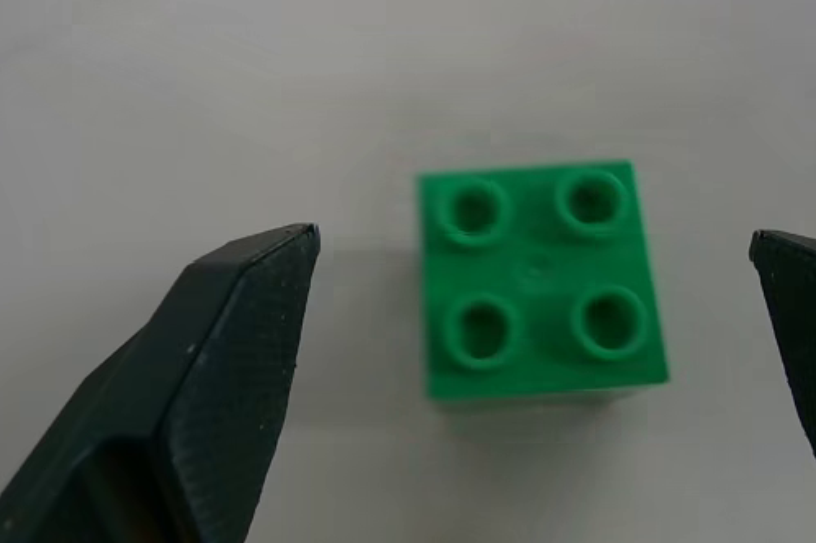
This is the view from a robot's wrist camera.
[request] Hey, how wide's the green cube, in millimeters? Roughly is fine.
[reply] 35 millimetres.
